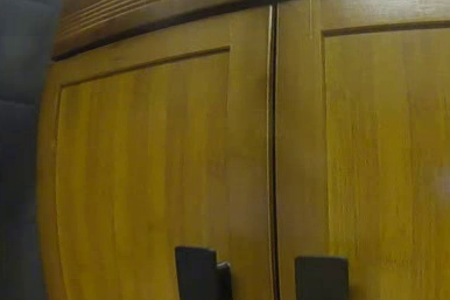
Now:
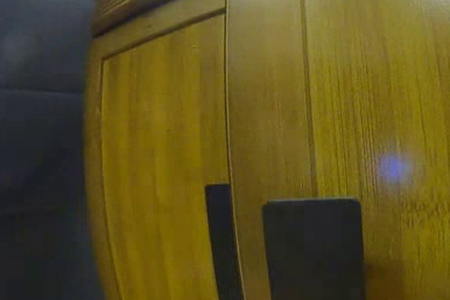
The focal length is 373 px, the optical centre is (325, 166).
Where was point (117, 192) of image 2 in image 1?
[74, 230]
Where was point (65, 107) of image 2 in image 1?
[13, 119]
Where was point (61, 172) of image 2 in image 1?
[4, 186]
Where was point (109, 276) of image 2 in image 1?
out of view
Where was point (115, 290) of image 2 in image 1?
out of view
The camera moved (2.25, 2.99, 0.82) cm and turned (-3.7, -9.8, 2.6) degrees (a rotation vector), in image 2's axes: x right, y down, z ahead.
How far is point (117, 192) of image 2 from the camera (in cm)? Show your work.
In image 1: (74, 230)
Lens distortion: too large to triangulate
Estimated depth: about 32.3 cm
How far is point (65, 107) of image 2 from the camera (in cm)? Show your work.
In image 1: (13, 119)
Lens distortion: too large to triangulate
Estimated depth: about 96.2 cm
